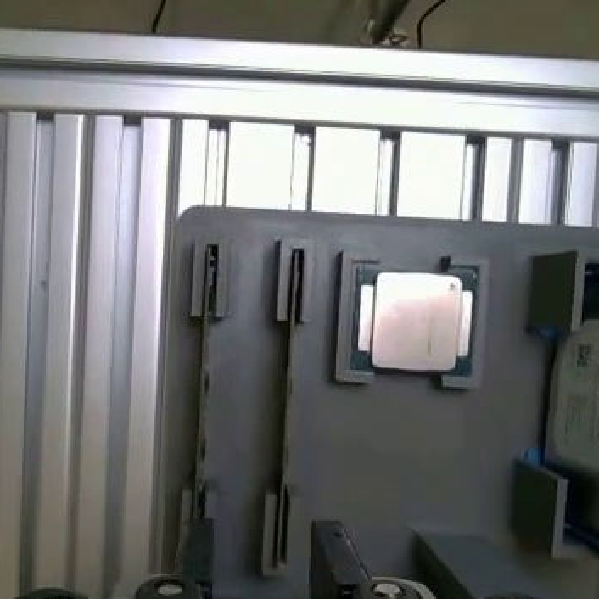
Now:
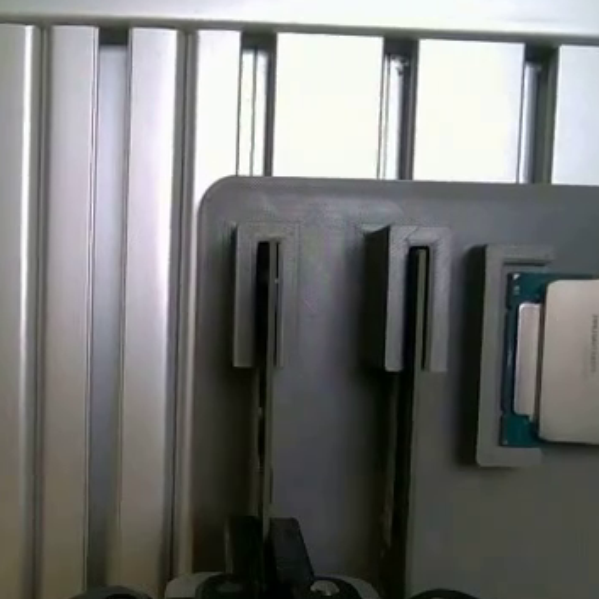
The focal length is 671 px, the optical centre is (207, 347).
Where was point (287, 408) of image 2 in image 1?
[228, 345]
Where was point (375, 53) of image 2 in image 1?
[289, 135]
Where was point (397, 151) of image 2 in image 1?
[301, 194]
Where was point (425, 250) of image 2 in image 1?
[301, 252]
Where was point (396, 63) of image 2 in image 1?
[306, 139]
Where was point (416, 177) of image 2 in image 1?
[310, 209]
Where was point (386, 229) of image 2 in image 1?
[281, 239]
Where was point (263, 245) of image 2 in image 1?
[211, 246]
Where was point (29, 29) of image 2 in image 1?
[81, 117]
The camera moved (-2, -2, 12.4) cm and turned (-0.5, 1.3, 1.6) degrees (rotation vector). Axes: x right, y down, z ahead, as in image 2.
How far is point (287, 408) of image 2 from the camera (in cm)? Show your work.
In image 1: (228, 345)
Lens distortion: small
Corrected for the turn = (228, 345) rotated by (0.5, -1.3, -1.6) degrees = (213, 339)
Disparity in x = 213 - 287 = -74 px
Pixels from centre = 213 - 207 = 6 px
Depth = (focal length * move right - pixels from centre * move ahead) / disparity = (671 * (-2) - 6 * 12.4) / (-74) = (-1342 - 74.4) / (-74) = -1416.4 / (-74) = 19.1 cm
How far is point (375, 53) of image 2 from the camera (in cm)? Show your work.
In image 1: (289, 135)
Lens distortion: small
Corrected for the turn = (289, 135) rotated by (0.5, -1.3, -1.6) degrees = (268, 127)
Disparity in x = 268 - 375 = -107 px
Pixels from centre = 268 - 207 = 61 px
Depth = (focal length * move right - pixels from centre * move ahead) / disparity = (671 * (-2) - 61 * 12.4) / (-107) = (-1342 - 756.4) / (-107) = -2098.4 / (-107) = 19.6 cm
